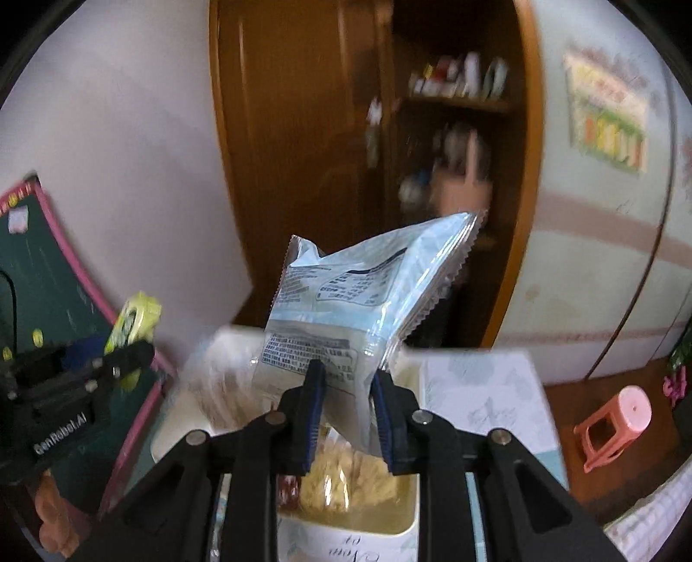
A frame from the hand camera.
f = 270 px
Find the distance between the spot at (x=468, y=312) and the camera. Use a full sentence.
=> The estimated depth of the spot at (x=468, y=312) from the camera is 100 cm.
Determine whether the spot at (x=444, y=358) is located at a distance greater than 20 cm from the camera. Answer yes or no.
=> Yes.
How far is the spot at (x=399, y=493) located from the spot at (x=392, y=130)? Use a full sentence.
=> Measured in 3D, the distance from the spot at (x=399, y=493) to the spot at (x=392, y=130) is 126 cm.
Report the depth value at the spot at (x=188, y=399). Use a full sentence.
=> The spot at (x=188, y=399) is at a depth of 31 cm.
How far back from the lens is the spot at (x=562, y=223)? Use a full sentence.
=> From where the picture was taken, the spot at (x=562, y=223) is about 57 cm away.
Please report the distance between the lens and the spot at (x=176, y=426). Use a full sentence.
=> The camera sees the spot at (x=176, y=426) at a depth of 27 cm.
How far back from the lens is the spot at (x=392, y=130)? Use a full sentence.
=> The distance between the lens and the spot at (x=392, y=130) is 102 cm.
